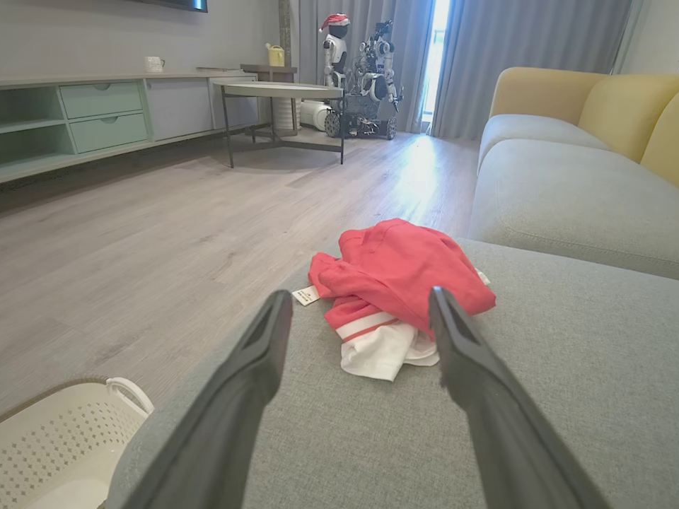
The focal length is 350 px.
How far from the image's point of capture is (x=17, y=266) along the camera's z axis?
1.105 meters

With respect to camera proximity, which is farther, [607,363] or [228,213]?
[228,213]

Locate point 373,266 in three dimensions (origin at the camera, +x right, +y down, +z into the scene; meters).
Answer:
(0.031, 0.011, 0.315)

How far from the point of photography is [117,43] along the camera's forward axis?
2009 mm

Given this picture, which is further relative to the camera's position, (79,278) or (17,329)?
(79,278)

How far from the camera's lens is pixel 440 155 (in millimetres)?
2802

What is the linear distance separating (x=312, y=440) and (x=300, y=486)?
2.9cm

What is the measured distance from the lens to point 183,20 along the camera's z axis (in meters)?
2.366

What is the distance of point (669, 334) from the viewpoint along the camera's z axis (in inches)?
11.95

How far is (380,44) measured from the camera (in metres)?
3.175

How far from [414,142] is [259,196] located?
201.3cm

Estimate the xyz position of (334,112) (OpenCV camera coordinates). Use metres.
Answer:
(-0.045, -1.320, 3.278)

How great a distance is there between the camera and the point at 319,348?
30.4cm

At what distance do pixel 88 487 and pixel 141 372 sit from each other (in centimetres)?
25.9

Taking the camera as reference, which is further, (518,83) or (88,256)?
(518,83)

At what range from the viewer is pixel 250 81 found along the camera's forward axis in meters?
2.507

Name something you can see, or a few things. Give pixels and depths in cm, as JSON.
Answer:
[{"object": "wooden floor", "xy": [422, 170], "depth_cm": 236.5}]

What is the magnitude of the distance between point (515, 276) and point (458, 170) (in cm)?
219.4
